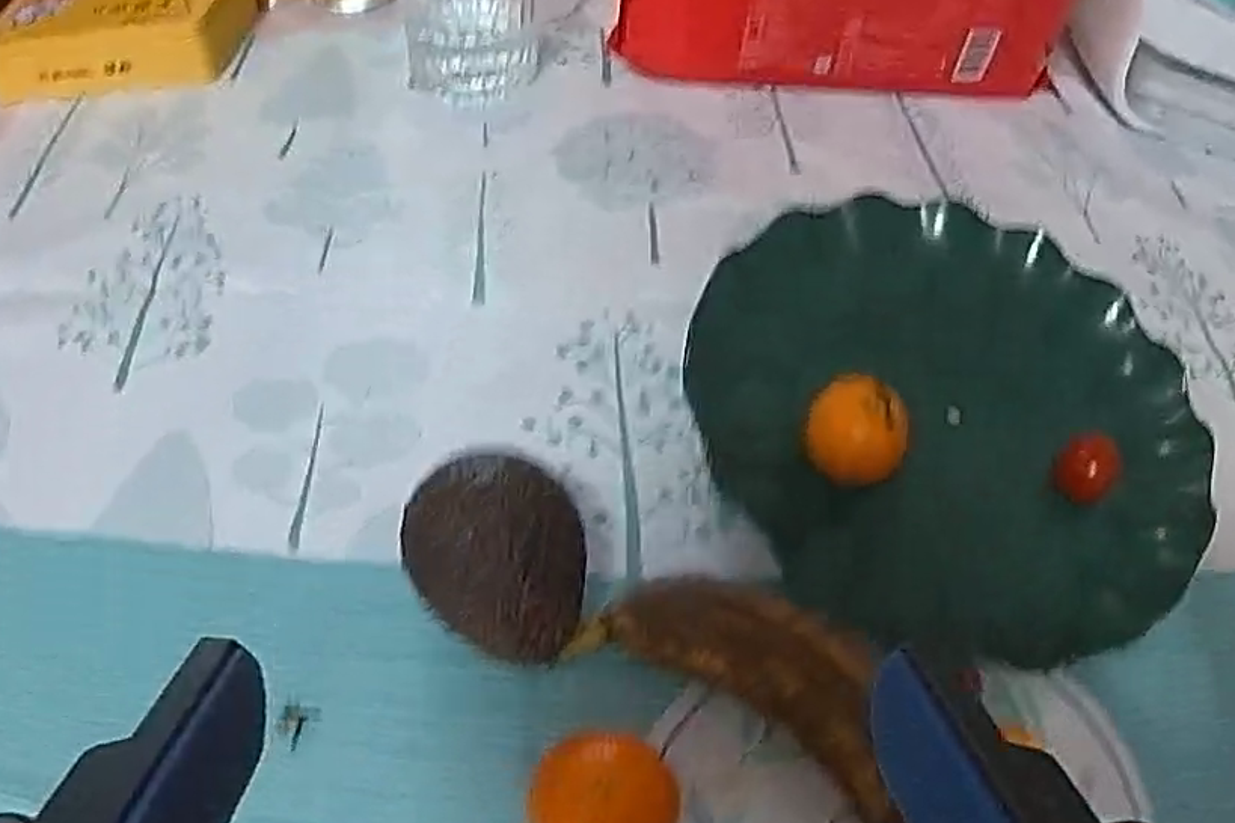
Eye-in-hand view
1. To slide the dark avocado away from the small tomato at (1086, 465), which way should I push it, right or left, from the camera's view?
left
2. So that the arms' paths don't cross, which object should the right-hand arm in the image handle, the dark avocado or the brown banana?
the brown banana
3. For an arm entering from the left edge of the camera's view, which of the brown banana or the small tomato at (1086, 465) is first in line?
the brown banana
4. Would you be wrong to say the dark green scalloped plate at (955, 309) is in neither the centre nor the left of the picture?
no
